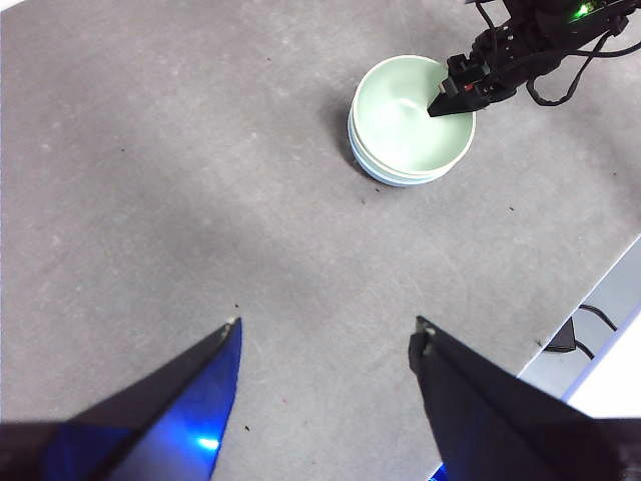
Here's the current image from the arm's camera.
<question>Not the pixel distance, the real one: how far is point (622, 177) from point (189, 150)? Tell me briefly.</question>
<answer>Approximately 55.8 centimeters.</answer>
<question>how far away is point (492, 46) from the camera in this shot
Answer in a sentence.</question>
<answer>The camera is 44.8 centimeters from point (492, 46).</answer>
<question>What's the 3D distance point (23, 136) to point (492, 46)? Tell me briefly.</question>
<answer>approx 54.2 centimeters</answer>
<question>Checking: how far is point (256, 389) from point (588, 34)? Tell me briefly.</question>
<answer>Estimated: 44.6 centimeters.</answer>
